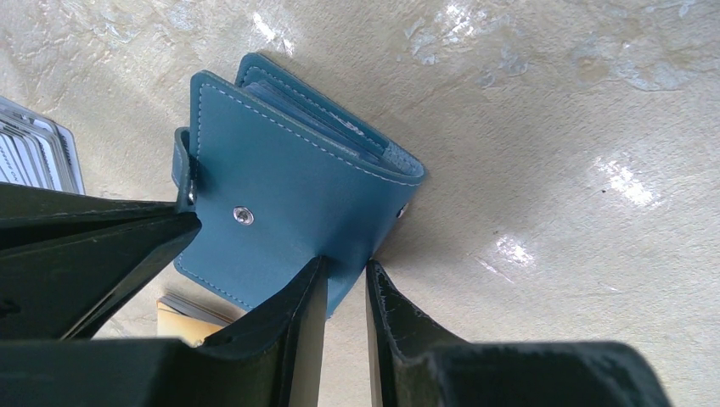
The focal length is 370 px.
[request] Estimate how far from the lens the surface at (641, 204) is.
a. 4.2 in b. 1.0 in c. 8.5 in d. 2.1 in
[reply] a
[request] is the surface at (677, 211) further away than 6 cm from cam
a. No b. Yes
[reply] b
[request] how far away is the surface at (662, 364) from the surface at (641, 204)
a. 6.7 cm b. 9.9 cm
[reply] a
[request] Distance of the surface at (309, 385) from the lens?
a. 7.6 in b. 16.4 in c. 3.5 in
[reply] c
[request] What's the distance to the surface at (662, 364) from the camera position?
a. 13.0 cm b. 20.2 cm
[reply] a
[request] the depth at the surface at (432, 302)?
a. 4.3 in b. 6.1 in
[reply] b
